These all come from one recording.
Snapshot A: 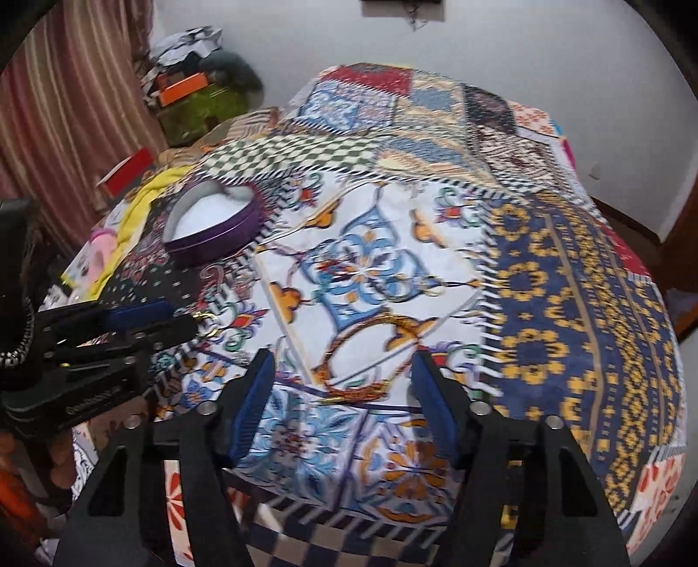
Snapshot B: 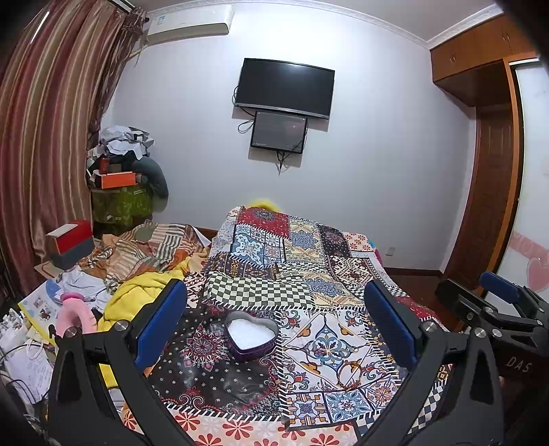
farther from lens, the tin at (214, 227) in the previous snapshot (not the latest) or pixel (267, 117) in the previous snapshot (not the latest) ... pixel (267, 117) in the previous snapshot (not the latest)
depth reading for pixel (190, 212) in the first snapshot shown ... 25 centimetres
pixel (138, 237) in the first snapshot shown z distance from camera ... 32 centimetres
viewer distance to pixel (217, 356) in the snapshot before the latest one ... 17 centimetres
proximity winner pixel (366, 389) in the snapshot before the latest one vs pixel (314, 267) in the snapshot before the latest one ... pixel (366, 389) in the snapshot before the latest one
